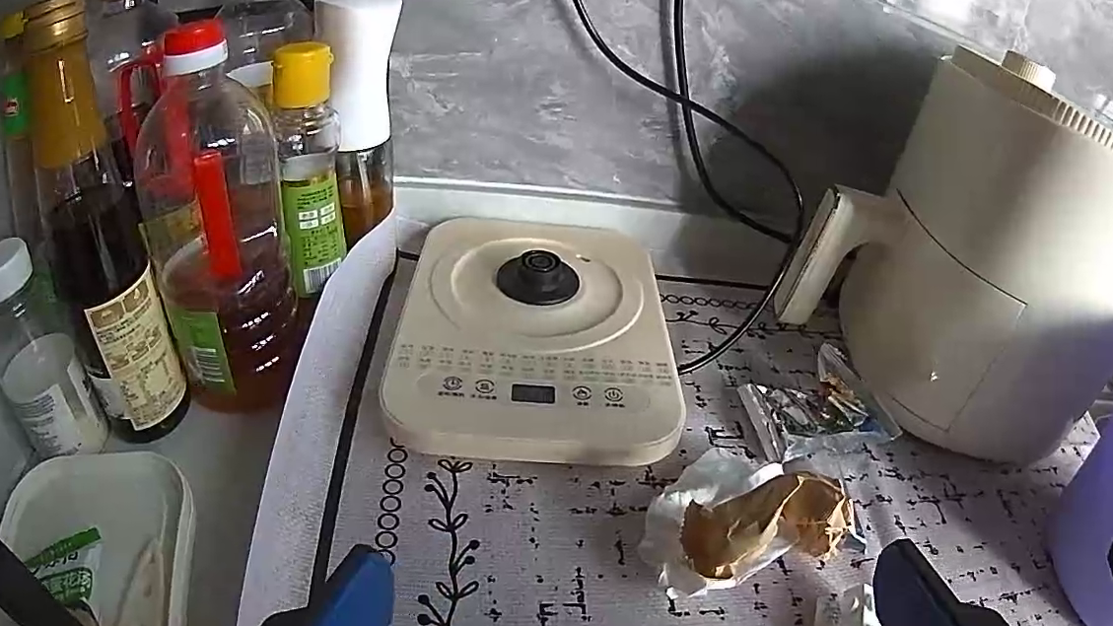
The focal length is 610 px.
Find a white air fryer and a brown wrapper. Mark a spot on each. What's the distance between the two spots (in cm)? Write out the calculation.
White air fryer: at (1022, 243), depth ≈ 29.0 cm
Brown wrapper: at (803, 506), depth ≈ 25.7 cm
Difference across the image ≈ 20.0 cm
Depth difference = 29.0 − 25.7 = 3.3 cm
Total distance = √(difference across the image² + depth difference²) = √(20.0² + 3.3²) = 20.3 cm
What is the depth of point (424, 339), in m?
0.34
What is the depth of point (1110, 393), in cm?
52.8
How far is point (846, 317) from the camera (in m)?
0.45
